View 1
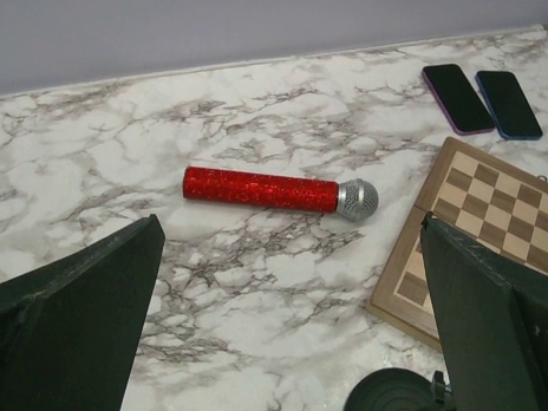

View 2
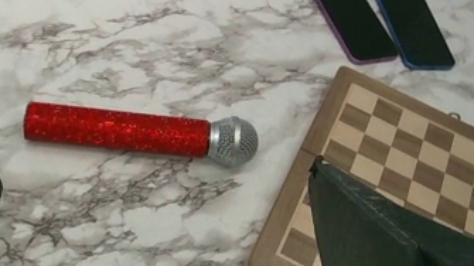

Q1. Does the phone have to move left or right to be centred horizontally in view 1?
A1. Left

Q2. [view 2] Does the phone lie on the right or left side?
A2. Right

